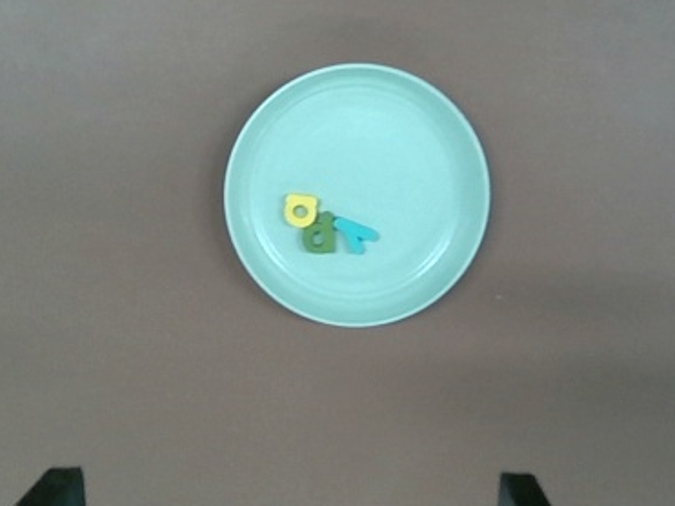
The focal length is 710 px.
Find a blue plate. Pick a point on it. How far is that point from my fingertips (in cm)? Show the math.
Where the fingertips would meet: at (298, 488), depth ≈ 16.4 cm
Blue plate: at (373, 151), depth ≈ 54.1 cm
Forward = object depth - fingertip depth = 54.1 - 16.4 = 37.7 cm
Right of the fingertips ≈ 3.3 cm
Down from the fingertips ≈ -12.1 cm
Straight-line distance = √(forward² + right² + down²) = √(37.7² + 3.3² + (-12.1)²) = 39.7 cm
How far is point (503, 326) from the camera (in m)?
0.573
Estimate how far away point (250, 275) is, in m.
0.562
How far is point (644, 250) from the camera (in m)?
0.565
